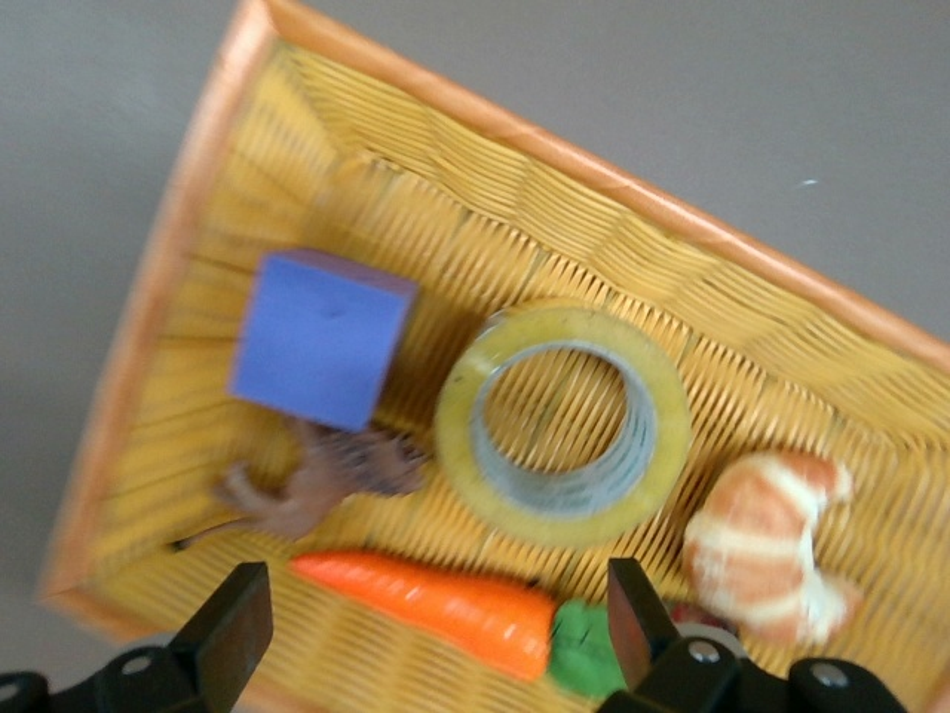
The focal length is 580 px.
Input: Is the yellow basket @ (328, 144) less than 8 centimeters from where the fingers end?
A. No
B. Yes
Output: A
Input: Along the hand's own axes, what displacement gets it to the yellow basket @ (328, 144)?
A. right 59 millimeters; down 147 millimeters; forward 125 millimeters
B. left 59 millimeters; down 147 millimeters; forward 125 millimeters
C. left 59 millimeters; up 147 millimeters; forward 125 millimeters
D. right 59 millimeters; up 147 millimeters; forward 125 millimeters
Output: C
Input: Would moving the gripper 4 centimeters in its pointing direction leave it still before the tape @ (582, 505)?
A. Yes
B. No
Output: A
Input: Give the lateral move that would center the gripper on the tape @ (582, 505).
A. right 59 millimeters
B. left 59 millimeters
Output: A
